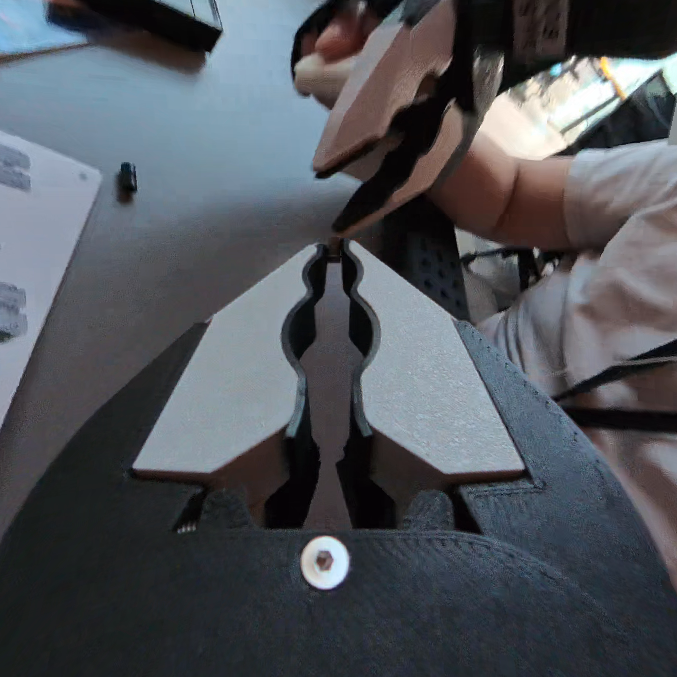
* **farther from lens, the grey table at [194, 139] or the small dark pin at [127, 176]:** The grey table
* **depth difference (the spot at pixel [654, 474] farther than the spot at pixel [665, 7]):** 15.1 cm
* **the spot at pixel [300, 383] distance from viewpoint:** 8.2 cm
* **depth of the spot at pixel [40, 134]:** 19.5 cm
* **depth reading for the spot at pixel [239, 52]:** 31.7 cm
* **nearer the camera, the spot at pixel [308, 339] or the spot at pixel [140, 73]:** The spot at pixel [308, 339]
